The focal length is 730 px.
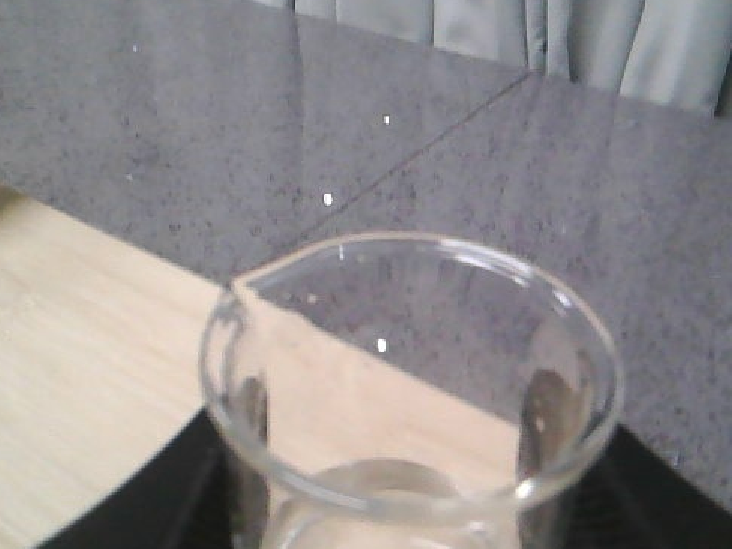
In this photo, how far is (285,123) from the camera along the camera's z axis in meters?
0.394

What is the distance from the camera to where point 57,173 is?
33.6 cm

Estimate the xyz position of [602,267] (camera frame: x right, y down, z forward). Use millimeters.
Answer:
(96, -3, 294)

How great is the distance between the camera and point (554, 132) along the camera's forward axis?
1.320 feet

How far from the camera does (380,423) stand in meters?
0.116

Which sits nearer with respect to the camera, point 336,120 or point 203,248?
point 203,248

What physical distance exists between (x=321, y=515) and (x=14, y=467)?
135 millimetres

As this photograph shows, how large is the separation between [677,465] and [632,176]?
0.620 ft

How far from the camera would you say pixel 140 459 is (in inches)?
7.34

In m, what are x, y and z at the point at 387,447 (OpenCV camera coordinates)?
(0.004, 0.027, 0.119)

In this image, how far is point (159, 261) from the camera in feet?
0.831

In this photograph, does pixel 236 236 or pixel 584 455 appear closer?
pixel 584 455

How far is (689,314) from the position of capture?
27.2 centimetres

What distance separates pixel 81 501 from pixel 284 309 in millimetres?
104

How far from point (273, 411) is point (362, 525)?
0.035m

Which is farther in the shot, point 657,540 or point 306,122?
point 306,122

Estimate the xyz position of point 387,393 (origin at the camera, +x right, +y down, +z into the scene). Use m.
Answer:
(0.003, 0.018, 0.113)

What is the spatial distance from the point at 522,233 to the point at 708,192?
0.109m

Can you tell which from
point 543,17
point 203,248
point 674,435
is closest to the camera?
point 674,435

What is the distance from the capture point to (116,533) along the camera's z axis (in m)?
0.076

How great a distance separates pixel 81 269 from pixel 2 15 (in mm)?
357

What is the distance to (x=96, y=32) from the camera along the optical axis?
50.0cm

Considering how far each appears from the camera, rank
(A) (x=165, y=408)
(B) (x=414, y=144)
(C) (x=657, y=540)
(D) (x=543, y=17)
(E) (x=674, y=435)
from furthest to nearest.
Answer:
(D) (x=543, y=17) → (B) (x=414, y=144) → (E) (x=674, y=435) → (A) (x=165, y=408) → (C) (x=657, y=540)
